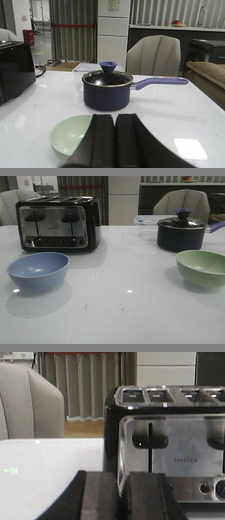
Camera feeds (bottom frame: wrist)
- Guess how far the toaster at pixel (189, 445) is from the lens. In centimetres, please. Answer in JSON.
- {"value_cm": 51.1}
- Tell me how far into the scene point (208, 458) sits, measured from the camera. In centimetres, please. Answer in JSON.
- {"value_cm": 51.5}
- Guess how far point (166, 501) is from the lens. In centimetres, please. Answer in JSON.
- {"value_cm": 9.9}
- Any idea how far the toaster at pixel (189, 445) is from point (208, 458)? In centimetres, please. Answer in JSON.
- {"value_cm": 3.5}
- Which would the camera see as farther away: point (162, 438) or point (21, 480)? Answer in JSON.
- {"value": "point (21, 480)"}
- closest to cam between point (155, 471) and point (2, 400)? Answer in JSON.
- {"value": "point (155, 471)"}
